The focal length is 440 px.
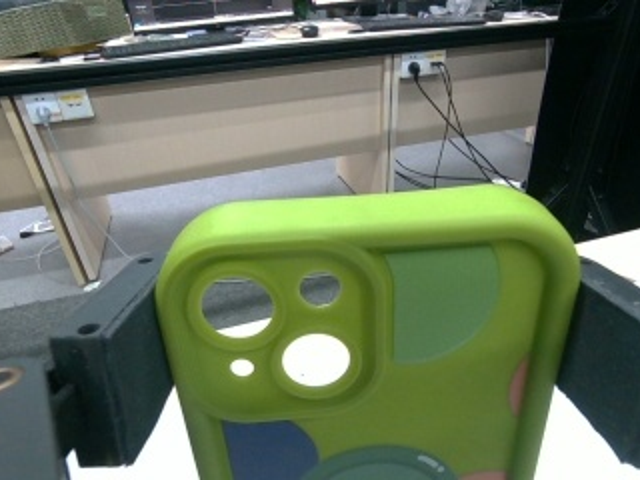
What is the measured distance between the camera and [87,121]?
132.8 cm

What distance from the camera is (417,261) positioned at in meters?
0.071

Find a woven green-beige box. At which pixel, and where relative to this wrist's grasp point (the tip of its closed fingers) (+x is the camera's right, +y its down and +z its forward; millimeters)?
(49, 27), offset (-827, -651, 1186)

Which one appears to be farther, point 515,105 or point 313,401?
point 515,105

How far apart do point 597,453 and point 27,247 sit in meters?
2.092

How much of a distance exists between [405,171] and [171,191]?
1210 mm

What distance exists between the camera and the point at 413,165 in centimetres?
223.8

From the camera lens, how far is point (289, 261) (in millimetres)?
72

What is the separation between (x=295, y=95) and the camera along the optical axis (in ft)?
4.946

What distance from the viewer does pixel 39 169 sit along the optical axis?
1.340m

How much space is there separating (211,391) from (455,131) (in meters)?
1.790

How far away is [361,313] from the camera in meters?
0.074

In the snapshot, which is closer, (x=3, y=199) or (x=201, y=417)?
(x=201, y=417)

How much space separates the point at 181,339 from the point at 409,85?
1663 mm

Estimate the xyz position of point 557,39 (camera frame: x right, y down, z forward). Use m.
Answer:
(0.647, -0.549, 1.174)

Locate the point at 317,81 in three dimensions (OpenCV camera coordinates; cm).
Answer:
(-1.0, -55.2, 150.5)

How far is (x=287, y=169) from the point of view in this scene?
2.440 metres

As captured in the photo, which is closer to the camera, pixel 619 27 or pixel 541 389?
pixel 541 389
